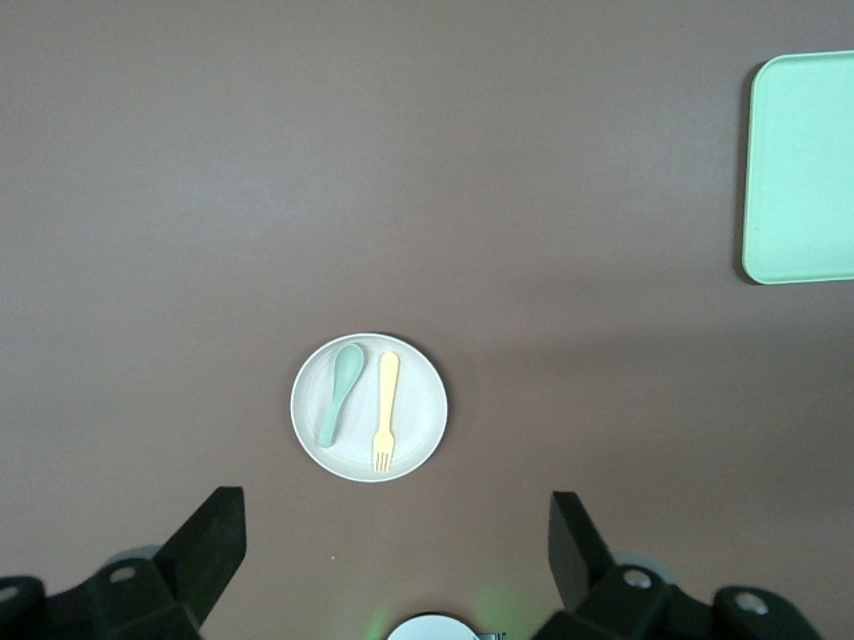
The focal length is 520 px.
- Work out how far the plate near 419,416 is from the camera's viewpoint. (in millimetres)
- ~678mm
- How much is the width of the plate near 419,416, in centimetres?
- ~19.9cm
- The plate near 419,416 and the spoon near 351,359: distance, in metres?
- ~0.118m
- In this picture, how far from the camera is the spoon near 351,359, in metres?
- ~0.652m
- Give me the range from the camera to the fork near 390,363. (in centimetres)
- ~66.0cm
